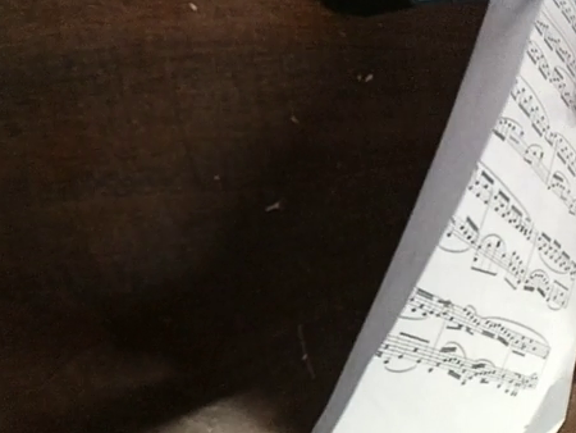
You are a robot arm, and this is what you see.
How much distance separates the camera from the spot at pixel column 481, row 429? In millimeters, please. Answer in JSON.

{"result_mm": 168}

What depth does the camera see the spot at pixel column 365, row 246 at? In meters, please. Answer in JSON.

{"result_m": 0.128}

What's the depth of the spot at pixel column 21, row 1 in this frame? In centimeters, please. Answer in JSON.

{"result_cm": 7.9}

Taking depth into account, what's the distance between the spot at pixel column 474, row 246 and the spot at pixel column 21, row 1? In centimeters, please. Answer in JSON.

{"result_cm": 15.9}

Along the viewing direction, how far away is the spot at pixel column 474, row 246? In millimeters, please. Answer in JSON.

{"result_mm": 147}

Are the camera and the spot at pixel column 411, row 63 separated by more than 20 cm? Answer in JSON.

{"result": false}

